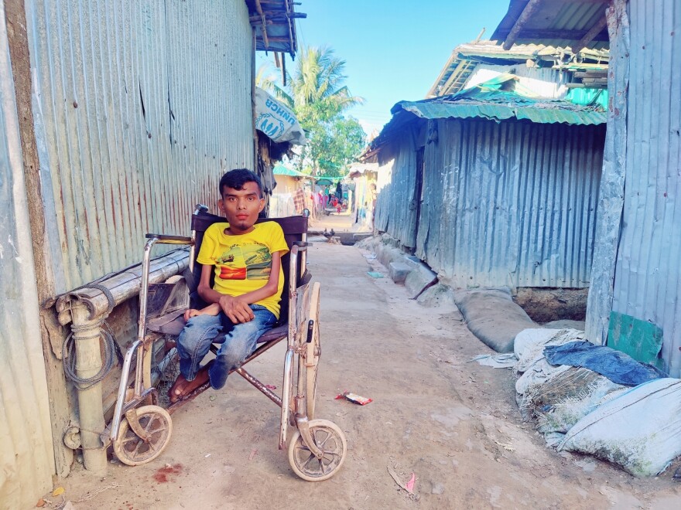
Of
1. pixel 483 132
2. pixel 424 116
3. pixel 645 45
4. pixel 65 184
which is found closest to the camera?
pixel 65 184

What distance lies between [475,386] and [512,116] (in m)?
3.66

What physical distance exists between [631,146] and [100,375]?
3963 mm

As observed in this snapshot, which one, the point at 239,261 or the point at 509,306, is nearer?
the point at 239,261

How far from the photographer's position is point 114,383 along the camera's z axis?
2.40 metres

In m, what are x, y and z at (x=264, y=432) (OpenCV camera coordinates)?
(-0.49, 1.13, 2.60)

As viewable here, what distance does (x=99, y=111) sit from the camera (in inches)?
86.3

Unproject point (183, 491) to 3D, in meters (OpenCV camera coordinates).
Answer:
(-0.78, 1.18, 2.03)

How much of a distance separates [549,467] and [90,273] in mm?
2795

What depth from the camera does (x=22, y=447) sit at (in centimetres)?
170

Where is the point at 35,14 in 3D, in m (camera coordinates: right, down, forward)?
(-1.26, -1.00, 1.69)

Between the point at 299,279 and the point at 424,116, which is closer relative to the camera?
the point at 299,279

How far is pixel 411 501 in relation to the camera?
81.1 inches

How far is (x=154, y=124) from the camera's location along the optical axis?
3.01 meters

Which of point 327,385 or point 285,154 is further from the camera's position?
point 285,154

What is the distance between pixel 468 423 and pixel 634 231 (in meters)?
1.96

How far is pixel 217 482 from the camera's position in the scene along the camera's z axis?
2111 millimetres

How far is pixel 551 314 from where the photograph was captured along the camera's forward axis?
6586mm

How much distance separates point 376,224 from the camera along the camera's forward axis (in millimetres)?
13516

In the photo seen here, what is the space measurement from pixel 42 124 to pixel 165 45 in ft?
6.25

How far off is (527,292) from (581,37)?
3.69 meters

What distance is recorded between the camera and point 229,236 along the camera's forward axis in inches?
102

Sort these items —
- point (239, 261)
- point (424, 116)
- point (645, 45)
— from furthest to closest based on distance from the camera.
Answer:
point (424, 116) → point (645, 45) → point (239, 261)
